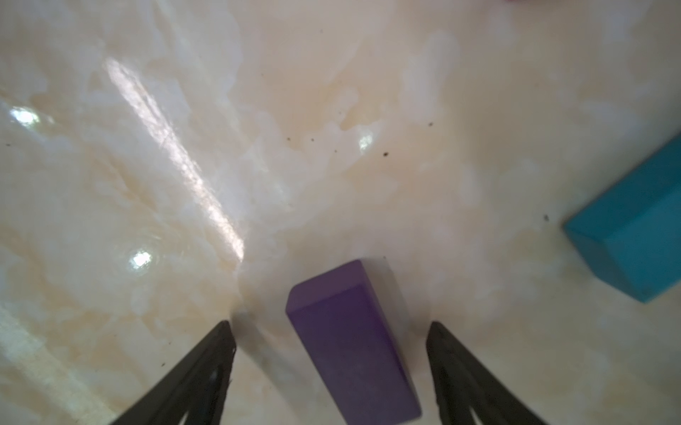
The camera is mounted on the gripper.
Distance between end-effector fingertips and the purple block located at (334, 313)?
20 millimetres.
